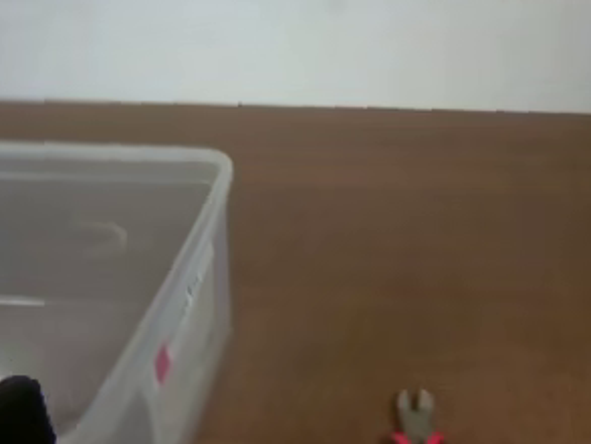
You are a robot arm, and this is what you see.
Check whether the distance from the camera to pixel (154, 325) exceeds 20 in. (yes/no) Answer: no
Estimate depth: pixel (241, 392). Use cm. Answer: The camera is 33.6 cm from pixel (241, 392).
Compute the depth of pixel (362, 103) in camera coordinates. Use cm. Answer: Roughly 62.2 cm.
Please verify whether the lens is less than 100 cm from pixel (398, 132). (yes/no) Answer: yes
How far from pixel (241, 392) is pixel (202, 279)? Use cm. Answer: Estimated: 7.8 cm.
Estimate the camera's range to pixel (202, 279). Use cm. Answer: 28.8 cm.
